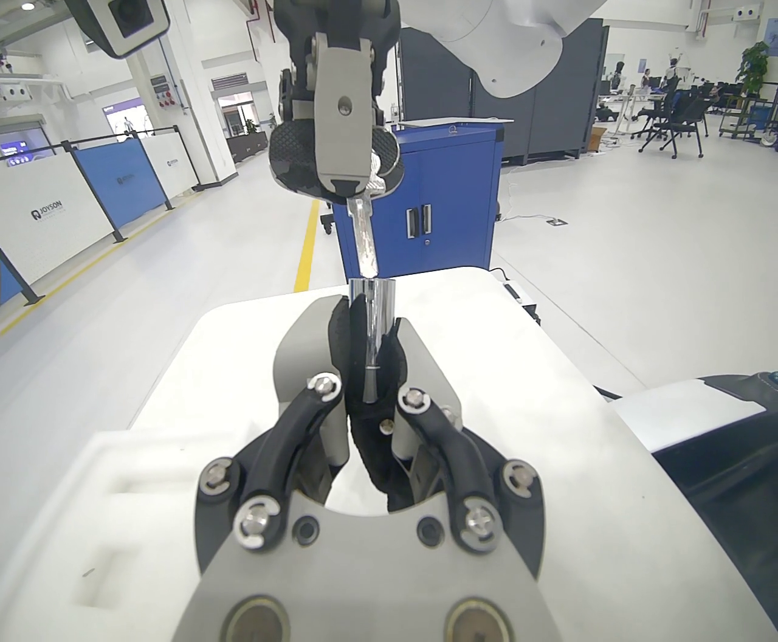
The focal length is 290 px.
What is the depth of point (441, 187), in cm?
105.0
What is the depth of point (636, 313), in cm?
139.6
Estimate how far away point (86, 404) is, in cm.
129.0
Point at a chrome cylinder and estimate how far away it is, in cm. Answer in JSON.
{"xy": [377, 290], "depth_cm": 11.7}
